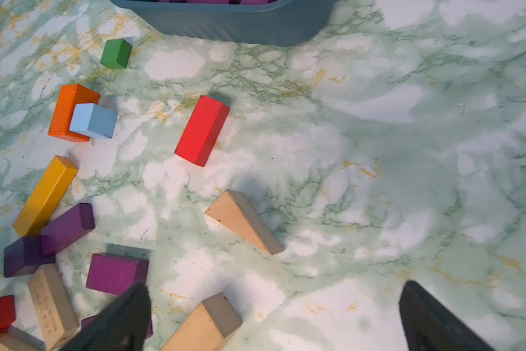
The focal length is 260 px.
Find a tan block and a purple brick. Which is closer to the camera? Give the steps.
Tan block: pixel (200, 338), depth ≈ 18.1 cm
Purple brick: pixel (22, 255), depth ≈ 26.4 cm
Compare the depths: 18.1 < 26.4
Closer: tan block
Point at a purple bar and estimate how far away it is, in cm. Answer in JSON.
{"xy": [115, 271], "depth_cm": 23.5}
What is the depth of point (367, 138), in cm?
20.9
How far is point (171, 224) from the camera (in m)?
0.246
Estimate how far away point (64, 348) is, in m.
0.069
